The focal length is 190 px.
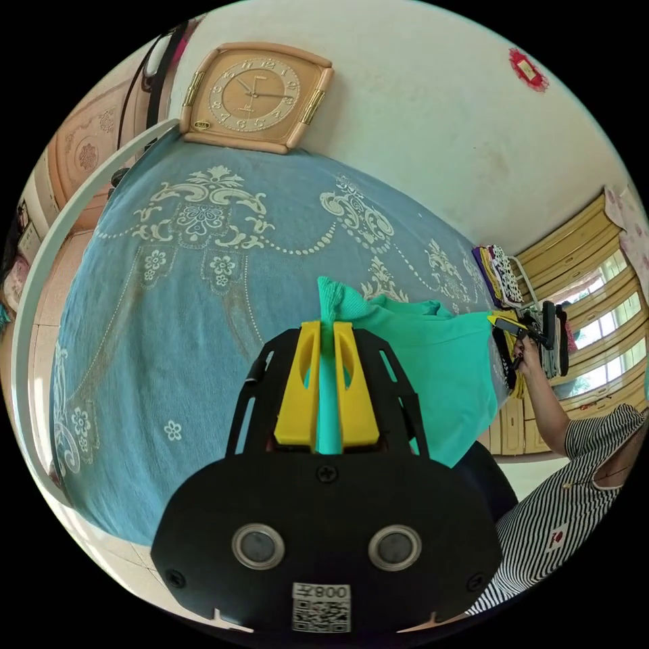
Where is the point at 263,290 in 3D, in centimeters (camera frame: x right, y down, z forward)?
(-9.9, -6.2, 28.2)

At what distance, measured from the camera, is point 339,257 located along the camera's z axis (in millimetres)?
380

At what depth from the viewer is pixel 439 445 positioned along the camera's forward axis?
0.993 ft

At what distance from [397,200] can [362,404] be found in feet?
2.786

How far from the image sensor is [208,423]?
0.188 m

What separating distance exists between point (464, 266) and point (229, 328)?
101.6 centimetres

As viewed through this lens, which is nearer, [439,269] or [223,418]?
[223,418]

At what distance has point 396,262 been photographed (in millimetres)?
472

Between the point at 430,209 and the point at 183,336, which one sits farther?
the point at 430,209

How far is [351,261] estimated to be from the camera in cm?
39.3

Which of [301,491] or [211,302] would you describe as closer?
[301,491]

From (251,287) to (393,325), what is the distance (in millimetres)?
271

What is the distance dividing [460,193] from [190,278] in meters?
1.227

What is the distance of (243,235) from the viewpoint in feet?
0.976

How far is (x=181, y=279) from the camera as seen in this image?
0.744 ft

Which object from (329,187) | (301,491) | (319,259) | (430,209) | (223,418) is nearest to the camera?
(301,491)

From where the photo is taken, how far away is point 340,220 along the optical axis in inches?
16.94

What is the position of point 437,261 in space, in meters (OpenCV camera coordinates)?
(0.412, -0.255, 0.607)

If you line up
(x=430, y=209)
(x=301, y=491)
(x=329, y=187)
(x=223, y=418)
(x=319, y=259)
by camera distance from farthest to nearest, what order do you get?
(x=430, y=209) → (x=329, y=187) → (x=319, y=259) → (x=223, y=418) → (x=301, y=491)

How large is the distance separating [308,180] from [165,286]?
46.3 cm

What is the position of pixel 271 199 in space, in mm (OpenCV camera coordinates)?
(-125, -295, 357)

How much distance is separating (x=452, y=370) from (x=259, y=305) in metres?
0.454

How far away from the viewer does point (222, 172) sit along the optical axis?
32.0 centimetres
